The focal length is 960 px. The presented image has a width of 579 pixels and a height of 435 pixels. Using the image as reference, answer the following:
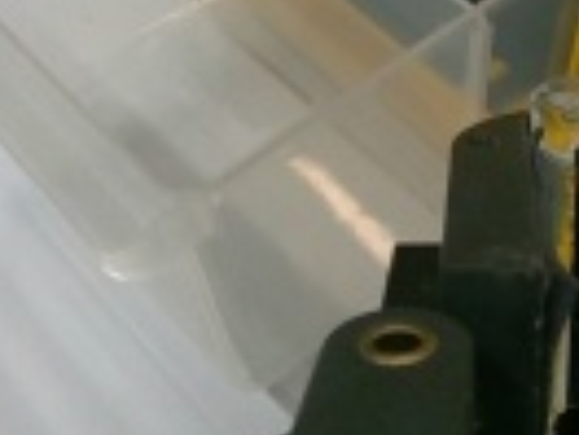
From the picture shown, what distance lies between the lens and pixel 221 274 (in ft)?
0.58

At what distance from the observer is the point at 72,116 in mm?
165

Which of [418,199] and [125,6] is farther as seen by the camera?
[125,6]

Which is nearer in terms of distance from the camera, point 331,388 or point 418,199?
point 331,388

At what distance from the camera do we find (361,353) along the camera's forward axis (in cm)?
7.0

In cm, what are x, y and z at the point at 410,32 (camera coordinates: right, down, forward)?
(2.7, -4.1, 20.9)

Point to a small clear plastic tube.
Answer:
[572, 116]

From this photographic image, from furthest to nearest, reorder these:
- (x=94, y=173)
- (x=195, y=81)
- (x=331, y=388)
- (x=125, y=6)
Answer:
(x=195, y=81), (x=125, y=6), (x=94, y=173), (x=331, y=388)

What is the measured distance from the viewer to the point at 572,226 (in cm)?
8.6

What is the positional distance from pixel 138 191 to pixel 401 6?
7.9 centimetres

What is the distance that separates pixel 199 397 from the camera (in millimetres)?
247

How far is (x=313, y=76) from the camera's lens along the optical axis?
0.28 metres

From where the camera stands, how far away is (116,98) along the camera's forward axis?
30.8cm

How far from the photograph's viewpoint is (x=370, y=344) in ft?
0.23

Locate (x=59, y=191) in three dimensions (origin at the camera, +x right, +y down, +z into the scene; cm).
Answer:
(-3.6, -0.5, 16.5)

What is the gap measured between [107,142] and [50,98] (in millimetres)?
15

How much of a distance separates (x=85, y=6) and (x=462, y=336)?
0.22 m
